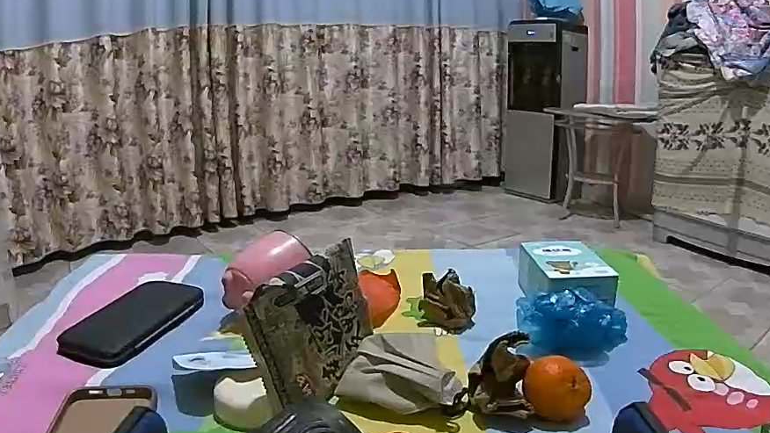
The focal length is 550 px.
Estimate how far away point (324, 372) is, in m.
0.374
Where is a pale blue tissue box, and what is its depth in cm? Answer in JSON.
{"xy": [550, 265], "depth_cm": 49.5}
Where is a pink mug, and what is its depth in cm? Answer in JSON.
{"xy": [272, 253], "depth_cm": 48.2}
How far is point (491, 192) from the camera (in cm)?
317.1
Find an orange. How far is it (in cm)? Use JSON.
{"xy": [555, 384], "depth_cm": 33.8}
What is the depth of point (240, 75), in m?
2.357
